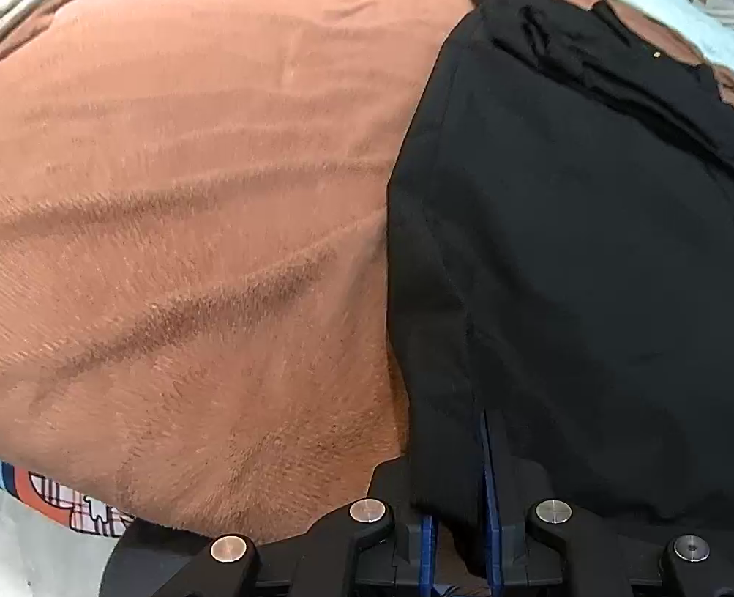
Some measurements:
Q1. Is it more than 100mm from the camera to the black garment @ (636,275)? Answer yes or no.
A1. Yes.

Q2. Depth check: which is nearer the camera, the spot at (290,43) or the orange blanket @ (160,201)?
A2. The orange blanket @ (160,201).

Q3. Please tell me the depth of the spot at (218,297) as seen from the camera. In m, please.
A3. Around 0.146m.

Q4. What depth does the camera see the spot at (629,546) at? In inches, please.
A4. Around 2.5in.

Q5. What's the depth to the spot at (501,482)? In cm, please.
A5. Around 8.4cm.

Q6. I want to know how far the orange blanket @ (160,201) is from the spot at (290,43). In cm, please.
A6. Around 16.6cm.

